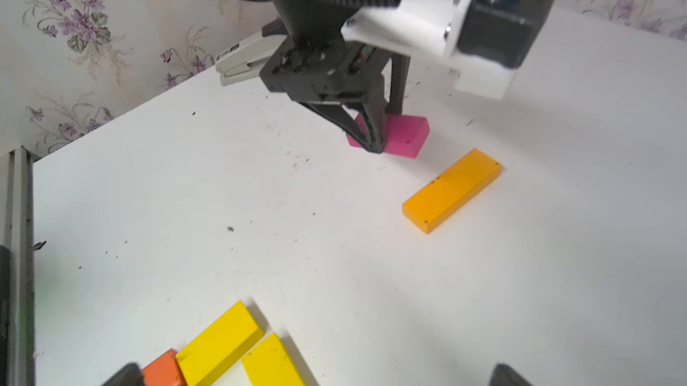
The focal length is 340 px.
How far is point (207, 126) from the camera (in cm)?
45.9
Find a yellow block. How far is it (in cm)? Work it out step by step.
Location: (440, 198)
Endpoints: (440, 174), (464, 203)
Size in pixels = √((464 − 440)² + (203 − 174)²) = 38 px
Real size ≈ 3.1 cm
Distance from the camera = focal length × real size ÷ size in pixels = 340 × 3.1 ÷ 38 = 27.7 cm
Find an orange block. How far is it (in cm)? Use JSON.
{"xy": [161, 375], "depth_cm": 25.2}
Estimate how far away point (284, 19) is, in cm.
21.5
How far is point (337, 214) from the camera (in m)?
0.33
